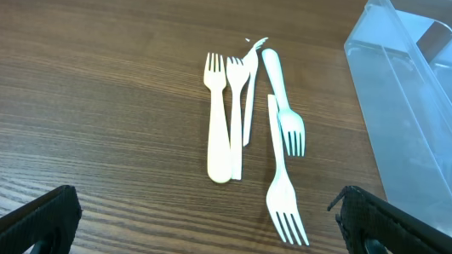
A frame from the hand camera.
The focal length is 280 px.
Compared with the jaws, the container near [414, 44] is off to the right.
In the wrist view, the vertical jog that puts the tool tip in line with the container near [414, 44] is 0.7 cm up.
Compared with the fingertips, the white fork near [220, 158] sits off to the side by 0.8 cm right.
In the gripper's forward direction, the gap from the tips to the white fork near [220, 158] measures 12.9 cm.
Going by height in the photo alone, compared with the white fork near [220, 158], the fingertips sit lower.
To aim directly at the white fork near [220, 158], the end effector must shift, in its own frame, down.
